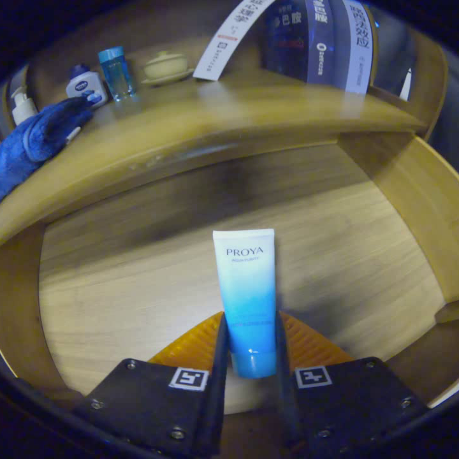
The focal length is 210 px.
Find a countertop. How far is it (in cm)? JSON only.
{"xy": [197, 127], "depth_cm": 11.1}
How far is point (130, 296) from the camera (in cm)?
17.0
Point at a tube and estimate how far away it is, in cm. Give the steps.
Location: (247, 287)
Edge pixels: (222, 304), (275, 303)
Size in pixels = sqrt((275 - 222)^2 + (304 - 303)^2) = 53 px
Real size: about 3.3 cm
Depth = focal length * real size / size in pixels = 210 * 3.3 / 53 = 13.1 cm
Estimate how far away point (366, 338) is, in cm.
14.0
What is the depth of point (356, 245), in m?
0.189
